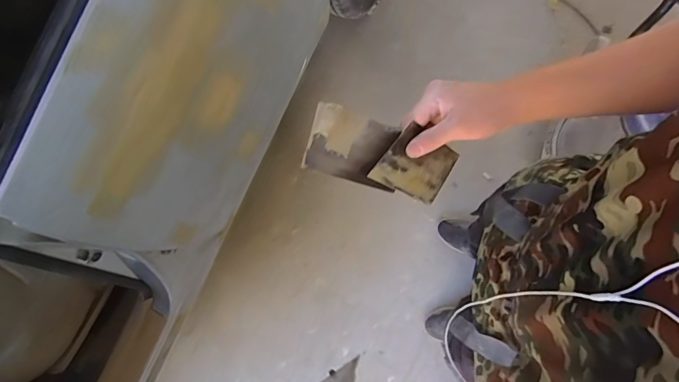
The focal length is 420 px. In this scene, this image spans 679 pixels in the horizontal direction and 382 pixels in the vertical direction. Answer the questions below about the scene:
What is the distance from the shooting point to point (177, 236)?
962 mm

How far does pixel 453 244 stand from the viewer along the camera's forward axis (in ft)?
4.440

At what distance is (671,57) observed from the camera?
372mm

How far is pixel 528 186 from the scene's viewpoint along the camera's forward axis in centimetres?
54.1

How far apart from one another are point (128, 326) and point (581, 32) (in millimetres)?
1832

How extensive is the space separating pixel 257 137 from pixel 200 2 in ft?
1.422

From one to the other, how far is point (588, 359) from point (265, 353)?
130.9 cm

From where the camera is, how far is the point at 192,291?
3.752 ft

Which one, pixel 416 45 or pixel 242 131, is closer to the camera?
pixel 242 131

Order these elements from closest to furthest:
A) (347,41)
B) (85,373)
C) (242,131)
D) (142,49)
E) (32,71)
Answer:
1. (32,71)
2. (142,49)
3. (242,131)
4. (85,373)
5. (347,41)

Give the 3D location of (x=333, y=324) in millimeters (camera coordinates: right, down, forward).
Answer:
(-20, 451, 1414)

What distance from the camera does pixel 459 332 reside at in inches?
25.77

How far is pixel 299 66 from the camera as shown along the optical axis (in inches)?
48.20

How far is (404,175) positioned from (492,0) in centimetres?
131.6

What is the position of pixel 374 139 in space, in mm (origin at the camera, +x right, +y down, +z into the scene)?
(39, -57, 462)

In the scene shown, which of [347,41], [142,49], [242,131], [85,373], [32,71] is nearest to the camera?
[32,71]

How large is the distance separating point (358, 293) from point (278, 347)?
34.6cm

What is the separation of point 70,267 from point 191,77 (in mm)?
447

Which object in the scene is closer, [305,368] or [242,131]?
[242,131]

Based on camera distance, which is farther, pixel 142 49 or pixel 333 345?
pixel 333 345

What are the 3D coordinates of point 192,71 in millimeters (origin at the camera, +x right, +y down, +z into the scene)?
(-302, -245, 855)

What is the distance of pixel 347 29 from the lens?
1.526m

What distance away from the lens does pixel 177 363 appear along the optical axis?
58.93 inches
